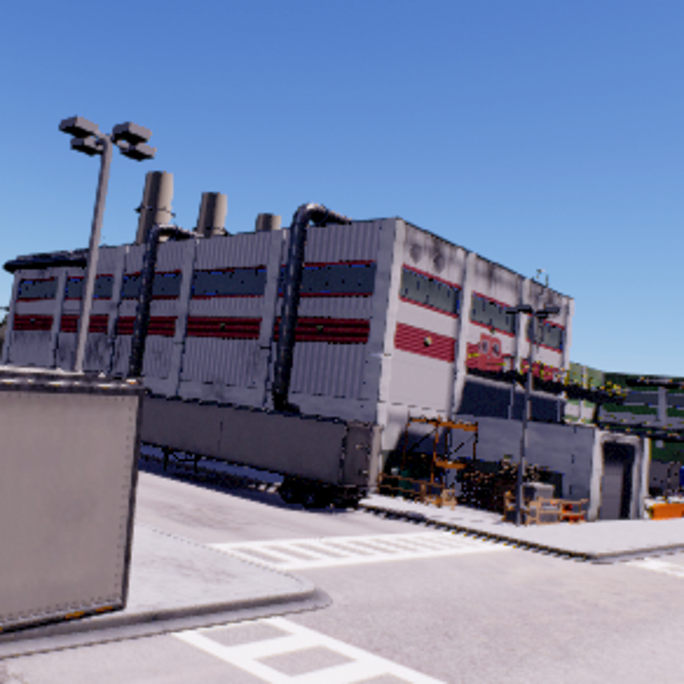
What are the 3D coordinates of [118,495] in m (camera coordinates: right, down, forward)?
(-2.76, 1.88, 8.86)

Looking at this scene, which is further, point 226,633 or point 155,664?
point 226,633

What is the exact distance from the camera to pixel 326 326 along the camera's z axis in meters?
44.0

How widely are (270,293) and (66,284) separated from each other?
23.5 m

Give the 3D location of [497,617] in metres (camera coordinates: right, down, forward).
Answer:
(3.38, 6.35, 18.58)

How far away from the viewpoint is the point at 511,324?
54476 mm

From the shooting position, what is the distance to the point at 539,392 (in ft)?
191

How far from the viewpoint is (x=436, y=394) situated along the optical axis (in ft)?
152

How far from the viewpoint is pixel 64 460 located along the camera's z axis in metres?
8.21

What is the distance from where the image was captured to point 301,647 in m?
13.5

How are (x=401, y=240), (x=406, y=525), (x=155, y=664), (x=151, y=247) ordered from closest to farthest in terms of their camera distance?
(x=155, y=664) < (x=406, y=525) < (x=401, y=240) < (x=151, y=247)

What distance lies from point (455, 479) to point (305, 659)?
115 ft

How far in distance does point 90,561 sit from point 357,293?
115 feet

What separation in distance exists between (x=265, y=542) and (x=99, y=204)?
11770mm

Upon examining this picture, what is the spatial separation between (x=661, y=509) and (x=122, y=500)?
4975 centimetres

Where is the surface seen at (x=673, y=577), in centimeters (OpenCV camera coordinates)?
(1124, 827, 2958)

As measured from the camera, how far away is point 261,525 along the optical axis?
26.3 meters

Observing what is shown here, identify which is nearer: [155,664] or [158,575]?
[155,664]

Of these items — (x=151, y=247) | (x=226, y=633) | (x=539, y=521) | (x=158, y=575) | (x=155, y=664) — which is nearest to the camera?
(x=155, y=664)

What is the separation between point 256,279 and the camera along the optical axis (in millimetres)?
47909

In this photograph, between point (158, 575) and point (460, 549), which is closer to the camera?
point (158, 575)

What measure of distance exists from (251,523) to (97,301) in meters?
36.6

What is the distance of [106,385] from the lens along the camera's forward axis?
28.4 feet
